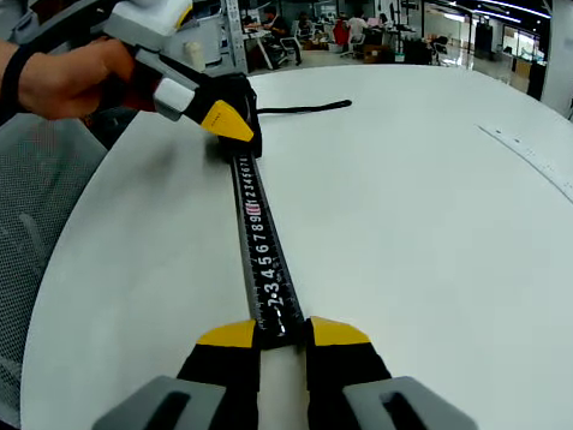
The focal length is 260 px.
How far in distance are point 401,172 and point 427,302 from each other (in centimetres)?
13.6

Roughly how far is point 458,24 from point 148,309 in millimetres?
6471

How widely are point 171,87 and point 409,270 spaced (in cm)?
23.2

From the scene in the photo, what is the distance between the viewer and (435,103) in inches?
14.40

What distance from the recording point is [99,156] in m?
0.34

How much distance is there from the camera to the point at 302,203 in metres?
0.21

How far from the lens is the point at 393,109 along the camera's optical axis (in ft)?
1.14

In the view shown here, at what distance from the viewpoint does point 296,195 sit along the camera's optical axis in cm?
21.6

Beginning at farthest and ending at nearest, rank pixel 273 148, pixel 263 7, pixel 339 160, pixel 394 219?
pixel 263 7 → pixel 273 148 → pixel 339 160 → pixel 394 219

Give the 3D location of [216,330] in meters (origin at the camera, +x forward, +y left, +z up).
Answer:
(0.093, 0.028, -0.047)

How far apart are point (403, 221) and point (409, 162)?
3.49 inches

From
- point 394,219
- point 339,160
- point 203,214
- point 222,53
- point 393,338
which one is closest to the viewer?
point 393,338

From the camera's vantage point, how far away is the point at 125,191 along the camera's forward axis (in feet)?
0.83

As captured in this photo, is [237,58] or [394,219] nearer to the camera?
[394,219]

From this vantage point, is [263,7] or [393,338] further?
[263,7]

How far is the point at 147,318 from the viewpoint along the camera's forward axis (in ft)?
0.46

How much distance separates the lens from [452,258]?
0.494 ft

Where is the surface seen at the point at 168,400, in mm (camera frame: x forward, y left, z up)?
(50, 32, -51)

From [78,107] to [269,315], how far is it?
0.738 feet

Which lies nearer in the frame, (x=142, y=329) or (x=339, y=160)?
(x=142, y=329)

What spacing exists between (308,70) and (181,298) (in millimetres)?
621

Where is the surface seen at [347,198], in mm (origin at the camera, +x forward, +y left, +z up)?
(207, -51, 13)

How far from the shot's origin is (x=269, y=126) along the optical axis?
32.5cm
